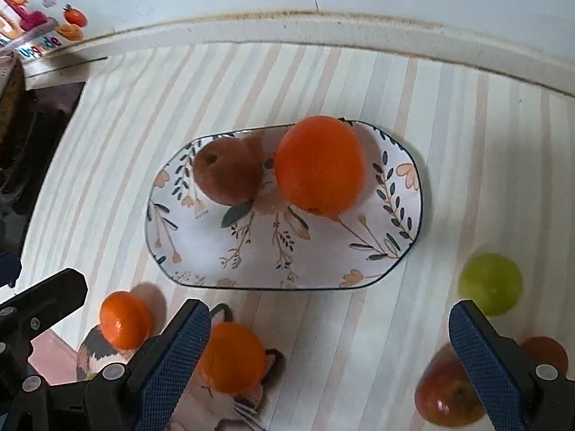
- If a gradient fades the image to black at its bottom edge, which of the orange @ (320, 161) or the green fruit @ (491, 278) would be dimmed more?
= the green fruit
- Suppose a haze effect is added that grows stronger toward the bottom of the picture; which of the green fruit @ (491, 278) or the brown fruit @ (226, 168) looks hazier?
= the green fruit
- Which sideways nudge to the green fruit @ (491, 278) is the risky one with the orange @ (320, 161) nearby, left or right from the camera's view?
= left
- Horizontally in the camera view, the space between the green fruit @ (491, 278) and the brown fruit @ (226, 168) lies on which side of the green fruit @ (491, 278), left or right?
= left
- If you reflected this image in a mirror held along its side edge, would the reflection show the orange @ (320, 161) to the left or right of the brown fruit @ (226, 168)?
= left
